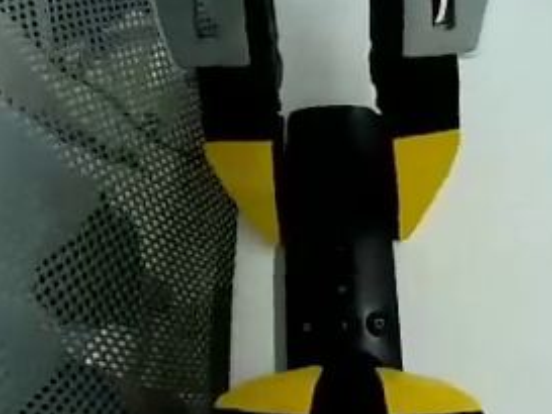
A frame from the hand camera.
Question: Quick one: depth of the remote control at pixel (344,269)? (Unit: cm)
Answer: about 14.5 cm

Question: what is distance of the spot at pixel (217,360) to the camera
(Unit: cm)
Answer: about 15.6 cm

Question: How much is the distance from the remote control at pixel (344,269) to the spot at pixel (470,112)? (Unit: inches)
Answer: about 3.6 in

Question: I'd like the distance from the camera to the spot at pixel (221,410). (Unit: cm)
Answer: about 8.8 cm

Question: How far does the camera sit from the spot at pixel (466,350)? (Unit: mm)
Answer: about 134 mm

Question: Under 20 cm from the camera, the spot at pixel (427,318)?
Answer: yes

